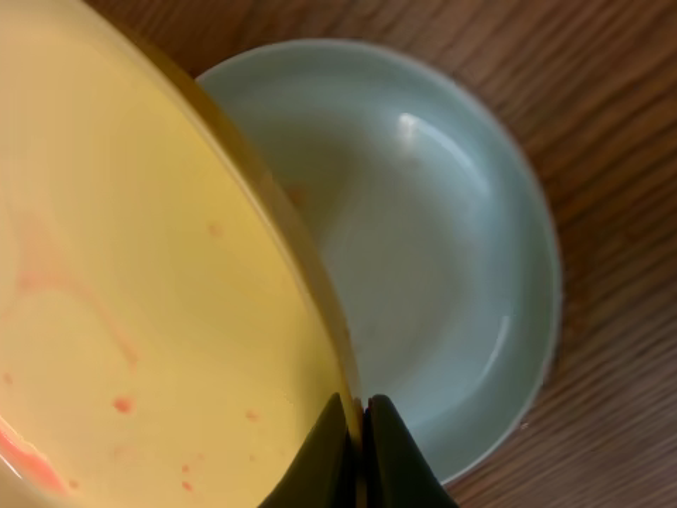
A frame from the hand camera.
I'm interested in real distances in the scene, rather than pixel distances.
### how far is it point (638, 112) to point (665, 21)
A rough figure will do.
~30 millimeters

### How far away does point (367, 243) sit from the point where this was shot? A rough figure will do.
Roughly 189 millimeters from the viewpoint.

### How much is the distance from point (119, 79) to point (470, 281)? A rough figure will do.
137 millimeters

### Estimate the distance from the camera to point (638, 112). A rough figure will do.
I'd estimate 155 millimeters.

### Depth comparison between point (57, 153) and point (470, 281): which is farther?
Looks like point (470, 281).

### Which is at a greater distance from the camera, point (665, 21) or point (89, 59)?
That would be point (665, 21).

